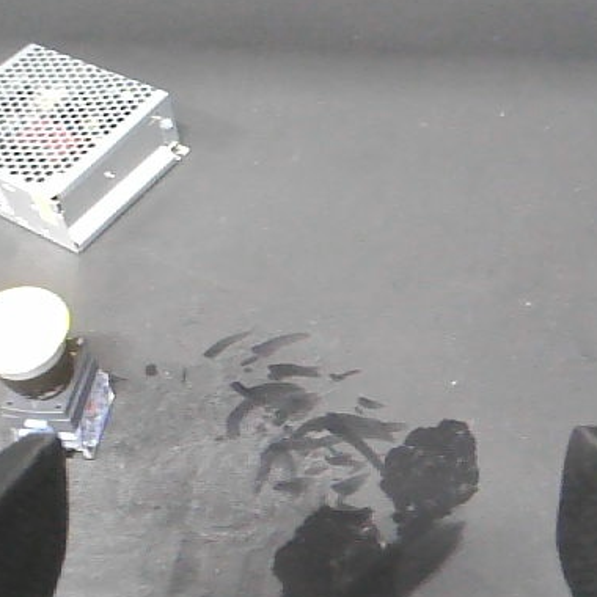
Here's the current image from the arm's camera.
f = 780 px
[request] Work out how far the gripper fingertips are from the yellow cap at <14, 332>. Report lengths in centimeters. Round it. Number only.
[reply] 21
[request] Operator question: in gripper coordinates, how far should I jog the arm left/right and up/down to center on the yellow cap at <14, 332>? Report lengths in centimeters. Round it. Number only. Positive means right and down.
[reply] [-11, 5]
